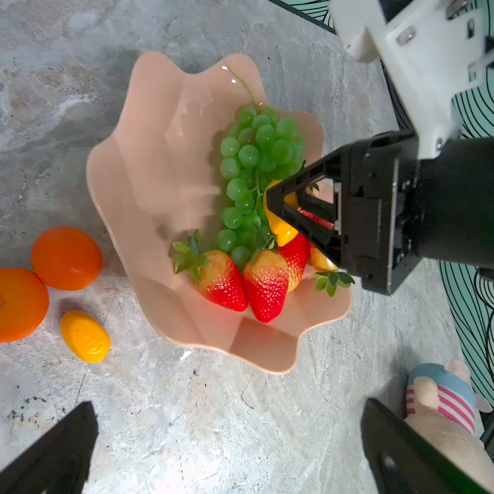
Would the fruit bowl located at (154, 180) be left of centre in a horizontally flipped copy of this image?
no
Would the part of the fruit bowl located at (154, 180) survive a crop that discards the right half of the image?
yes
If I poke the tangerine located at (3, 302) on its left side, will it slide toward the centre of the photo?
yes
